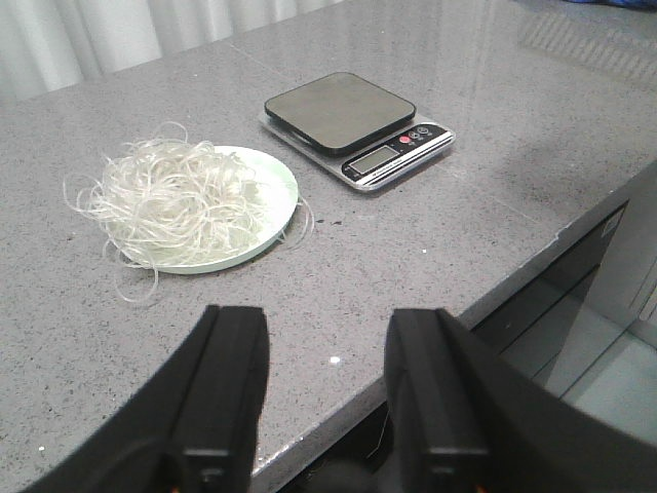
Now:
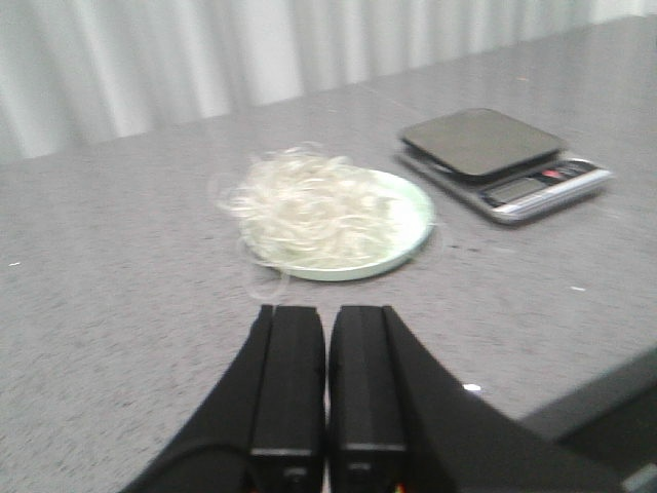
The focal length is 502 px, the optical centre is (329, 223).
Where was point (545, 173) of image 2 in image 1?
[401, 139]
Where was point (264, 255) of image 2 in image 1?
[130, 256]
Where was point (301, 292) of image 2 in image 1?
[173, 288]
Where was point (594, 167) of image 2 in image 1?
[442, 130]
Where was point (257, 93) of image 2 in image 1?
[109, 59]
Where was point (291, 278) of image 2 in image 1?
[162, 275]
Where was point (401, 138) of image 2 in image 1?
[266, 110]
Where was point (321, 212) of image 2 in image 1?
[186, 208]
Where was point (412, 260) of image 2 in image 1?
[282, 241]
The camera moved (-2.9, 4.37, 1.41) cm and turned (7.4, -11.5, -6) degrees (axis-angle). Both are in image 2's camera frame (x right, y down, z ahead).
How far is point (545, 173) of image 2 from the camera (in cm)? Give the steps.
Match in image 1: (401, 139)
Lens distortion: small
With the camera's turn undone = (401, 139) rotated by (-7.4, 11.5, 6) degrees = (512, 216)
Disparity in y = 216 − 173 = 43 px
Pixels from centre = 216 − 223 = -7 px
Depth = (focal length × move down − pixels from centre × move ahead) ÷ disparity = (502 × 4.37 − (-7) × 1.41) ÷ 43 = (2193.74 − (-9.87)) ÷ 43 = 2203.61 ÷ 43 = 51.2 cm
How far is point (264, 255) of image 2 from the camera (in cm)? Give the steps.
Match in image 1: (130, 256)
Lens distortion: small
With the camera's turn undone = (130, 256) rotated by (-7.4, 11.5, 6) degrees = (232, 303)
Disparity in y = 303 − 255 = 48 px
Pixels from centre = 303 − 223 = 80 px
Depth = (focal length × move down − pixels from centre × move ahead) ÷ disparity = (502 × 4.37 − 80 × 1.41) ÷ 48 = (2193.74 − 112.8) ÷ 48 = 2080.94 ÷ 48 = 43.4 cm
